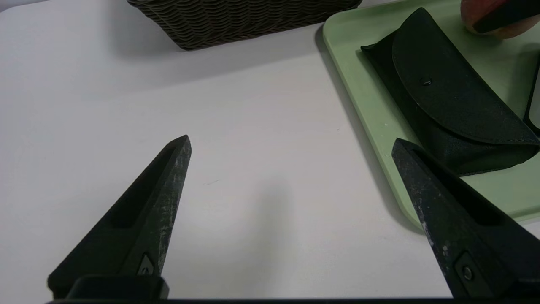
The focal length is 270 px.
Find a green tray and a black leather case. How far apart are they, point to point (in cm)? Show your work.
Green tray: at (501, 59), depth ≈ 29.0 cm
Black leather case: at (467, 127), depth ≈ 21.8 cm
Gap in the image plane ≈ 12.0 cm
Depth gap = 29.0 - 21.8 = 7.2 cm
Straight-line distance = √(gap in the image plane² + depth gap²) = √(12.0² + 7.2²) = 14.0 cm
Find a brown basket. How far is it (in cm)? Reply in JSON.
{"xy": [201, 23], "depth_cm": 28.5}
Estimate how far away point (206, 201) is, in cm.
23.9
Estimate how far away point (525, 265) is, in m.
0.062
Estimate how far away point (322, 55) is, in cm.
31.2
